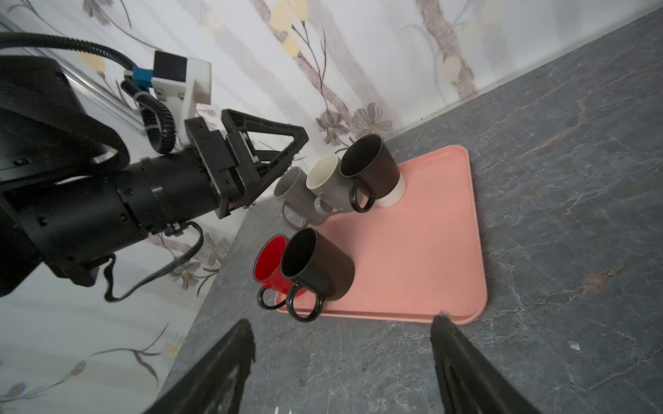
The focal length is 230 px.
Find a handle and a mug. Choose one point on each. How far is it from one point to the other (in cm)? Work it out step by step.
Handle: pixel (295, 286), depth ≈ 34.9 cm
Mug: pixel (316, 265), depth ≈ 34.0 cm
Offset across the image ≈ 4.6 cm
Depth offset = 34.9 - 34.0 = 0.9 cm
Distance = sqrt(offset across the image^2 + depth offset^2) = sqrt(4.6^2 + 0.9^2) = 4.7 cm
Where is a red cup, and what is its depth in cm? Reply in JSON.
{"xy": [272, 249], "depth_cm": 47.1}
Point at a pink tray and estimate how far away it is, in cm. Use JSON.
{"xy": [413, 245], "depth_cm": 35.3}
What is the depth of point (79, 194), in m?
0.162
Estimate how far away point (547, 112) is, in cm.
33.6
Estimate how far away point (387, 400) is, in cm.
26.7
